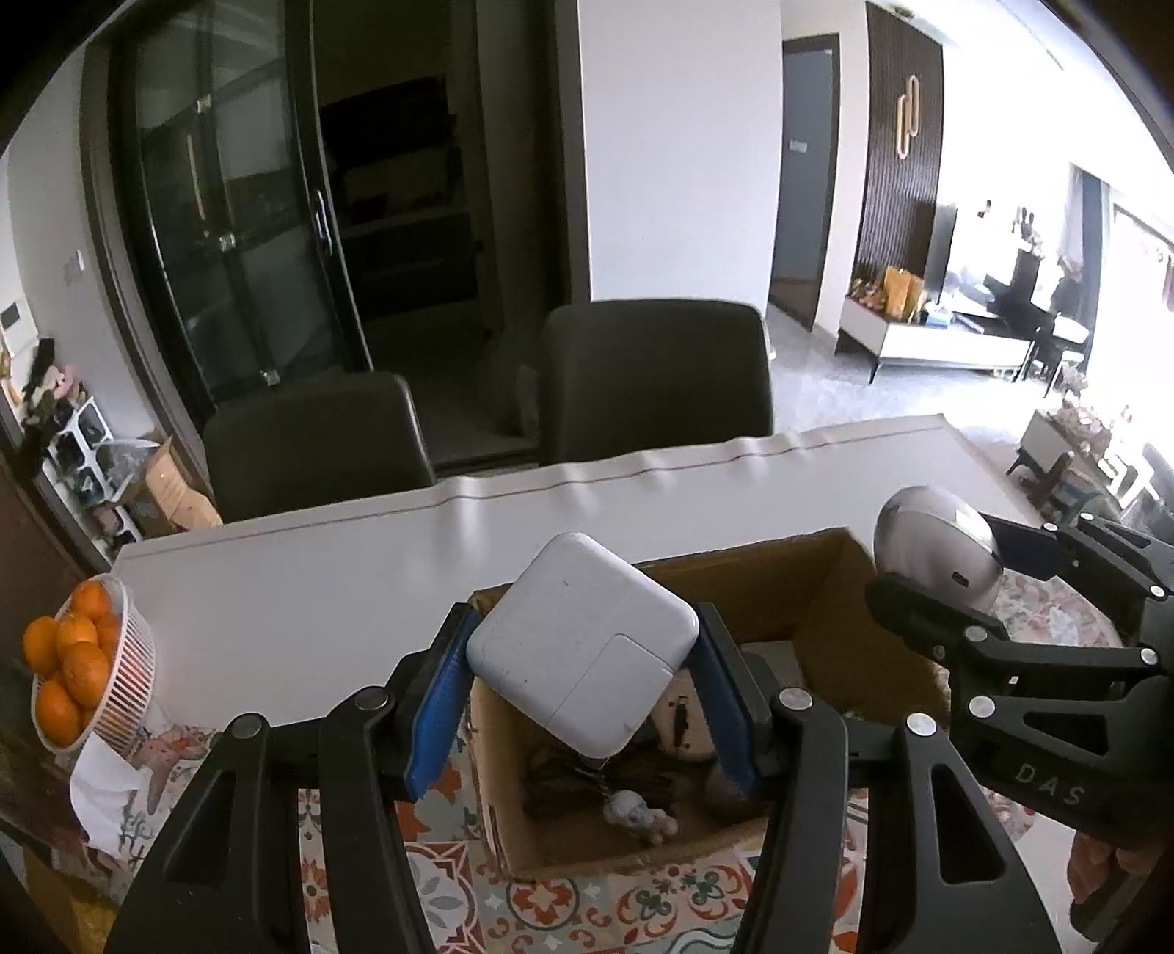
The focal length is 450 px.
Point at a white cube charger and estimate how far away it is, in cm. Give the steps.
Location: (585, 641)
Edges: (509, 588), (659, 697)
Span in the image = √((659 - 509)² + (697 - 588)²) = 185 px
Physical span ≈ 4.2 cm
Distance = focal length · physical span / span in the image = 450 · 4.2 / 185 = 10.2 cm
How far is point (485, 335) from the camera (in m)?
1.493
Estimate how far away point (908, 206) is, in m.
1.695
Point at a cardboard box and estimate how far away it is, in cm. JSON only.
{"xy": [800, 588], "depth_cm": 28.2}
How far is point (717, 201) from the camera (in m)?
1.053
